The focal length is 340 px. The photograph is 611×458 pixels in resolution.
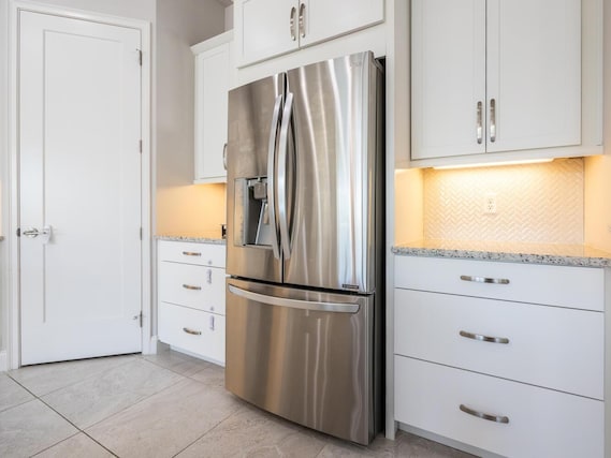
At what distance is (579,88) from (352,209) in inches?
43.1

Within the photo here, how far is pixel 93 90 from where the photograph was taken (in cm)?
251

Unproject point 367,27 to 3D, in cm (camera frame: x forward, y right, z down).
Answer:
(160, 30, -96)

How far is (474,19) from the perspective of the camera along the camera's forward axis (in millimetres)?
1613

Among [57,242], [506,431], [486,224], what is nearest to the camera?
[506,431]

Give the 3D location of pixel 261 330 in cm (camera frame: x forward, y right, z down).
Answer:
(175, -23, 53)

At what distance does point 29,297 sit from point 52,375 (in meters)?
0.57

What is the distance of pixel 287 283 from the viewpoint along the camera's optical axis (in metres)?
1.67

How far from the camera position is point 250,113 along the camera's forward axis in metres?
1.79

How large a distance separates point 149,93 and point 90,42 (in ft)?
1.67

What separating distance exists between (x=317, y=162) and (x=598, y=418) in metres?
1.44

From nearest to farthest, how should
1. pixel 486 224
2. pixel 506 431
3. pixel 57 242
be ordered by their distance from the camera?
pixel 506 431
pixel 486 224
pixel 57 242

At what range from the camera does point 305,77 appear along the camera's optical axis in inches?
62.7

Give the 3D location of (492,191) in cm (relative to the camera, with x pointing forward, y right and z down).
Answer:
(189, 106, -21)

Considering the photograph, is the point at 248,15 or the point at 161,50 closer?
the point at 248,15

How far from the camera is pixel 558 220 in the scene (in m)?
1.74

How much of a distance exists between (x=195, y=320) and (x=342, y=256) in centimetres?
140

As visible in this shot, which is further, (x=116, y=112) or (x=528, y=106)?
(x=116, y=112)

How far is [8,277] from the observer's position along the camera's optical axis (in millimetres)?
2345

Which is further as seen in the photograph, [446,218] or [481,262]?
[446,218]

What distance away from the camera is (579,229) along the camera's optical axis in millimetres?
1698

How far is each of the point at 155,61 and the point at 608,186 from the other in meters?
2.97

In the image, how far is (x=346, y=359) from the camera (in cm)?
149
